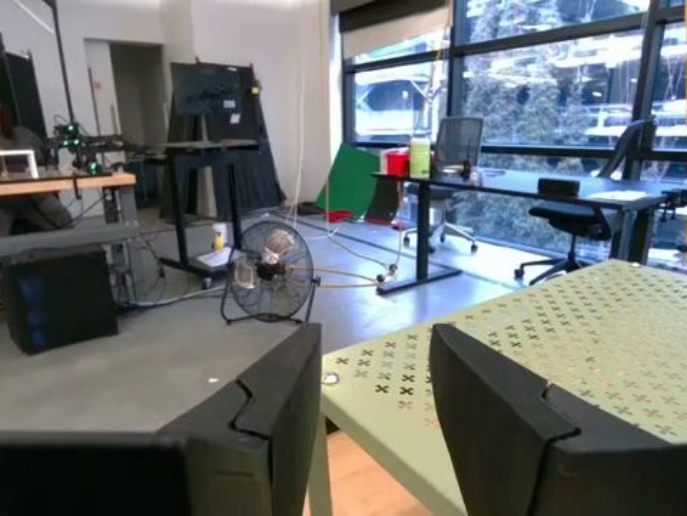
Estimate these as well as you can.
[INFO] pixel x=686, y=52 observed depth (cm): 296.9
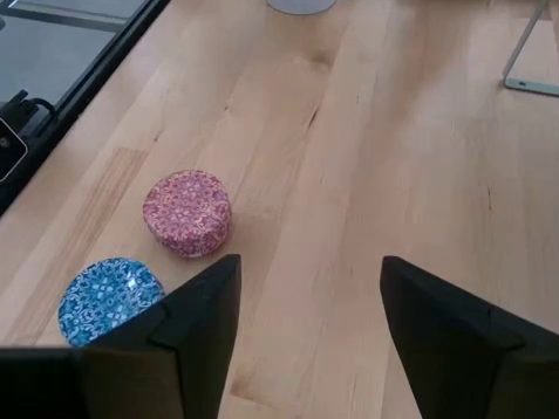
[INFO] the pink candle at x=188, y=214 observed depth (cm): 26.9
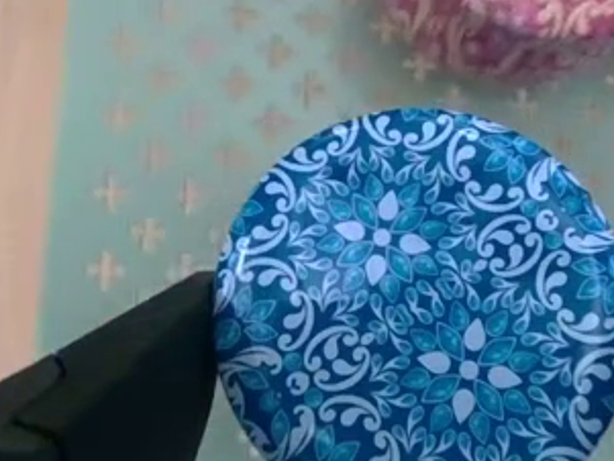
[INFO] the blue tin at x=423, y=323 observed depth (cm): 8.7
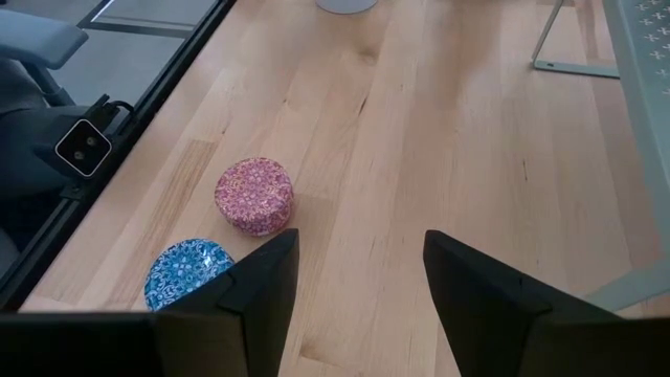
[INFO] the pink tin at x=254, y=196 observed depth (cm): 27.1
